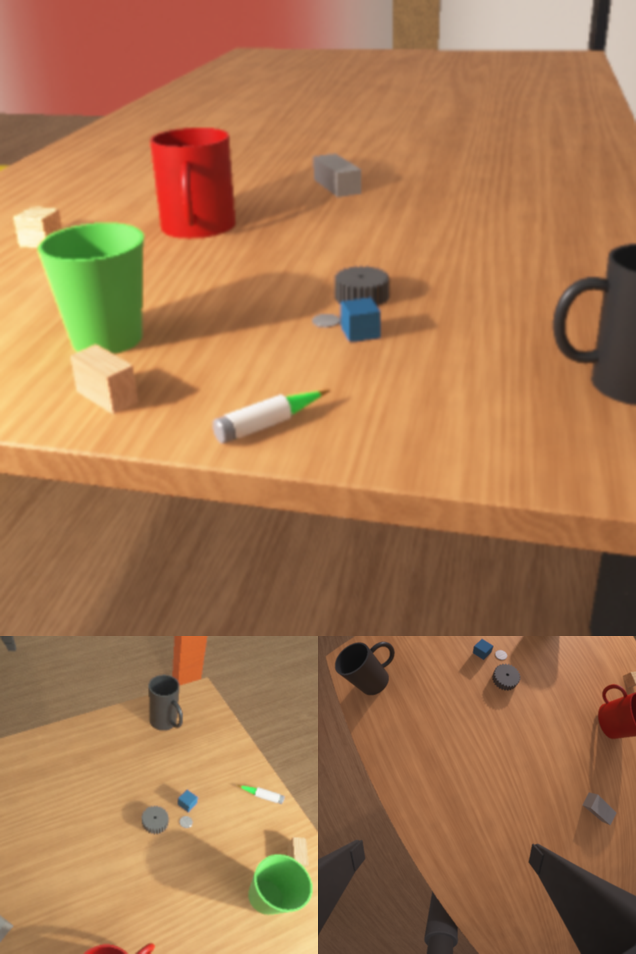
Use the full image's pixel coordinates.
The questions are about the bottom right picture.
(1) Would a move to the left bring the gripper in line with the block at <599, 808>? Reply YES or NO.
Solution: NO
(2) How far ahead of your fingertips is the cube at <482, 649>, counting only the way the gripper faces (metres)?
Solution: The fingertips would come level with the cube at <482, 649> after a forward move of 0.246 m.
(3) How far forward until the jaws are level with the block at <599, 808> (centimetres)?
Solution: The fingertips would come level with the block at <599, 808> after a forward move of 22.0 cm.
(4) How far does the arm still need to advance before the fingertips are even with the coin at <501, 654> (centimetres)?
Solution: For the fingertips to be even with the coin at <501, 654>, the arm must advance 27.2 cm.
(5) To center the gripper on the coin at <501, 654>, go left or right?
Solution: To reach the coin at <501, 654>, the hand has to go right.
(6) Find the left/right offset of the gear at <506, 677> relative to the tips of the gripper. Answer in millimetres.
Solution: Centering the tool tip on the gear at <506, 677> calls for a sideways translation of 110 mm right.
